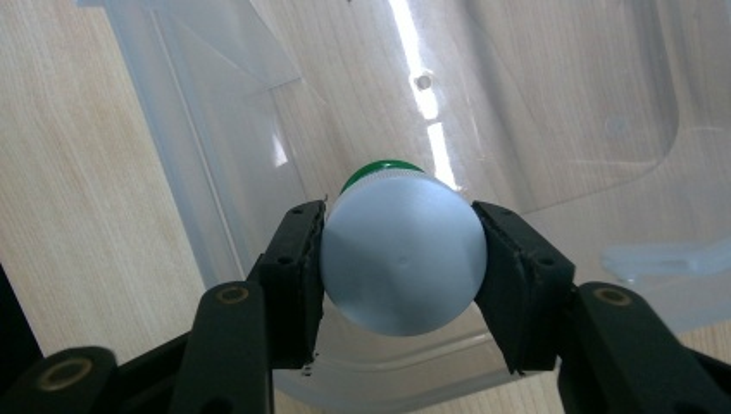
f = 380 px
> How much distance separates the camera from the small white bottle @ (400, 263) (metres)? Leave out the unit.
0.083
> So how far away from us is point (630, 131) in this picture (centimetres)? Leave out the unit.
17.2
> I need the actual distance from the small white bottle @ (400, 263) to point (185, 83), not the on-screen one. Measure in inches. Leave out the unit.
5.6
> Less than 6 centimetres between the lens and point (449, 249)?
no
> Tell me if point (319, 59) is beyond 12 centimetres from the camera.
yes
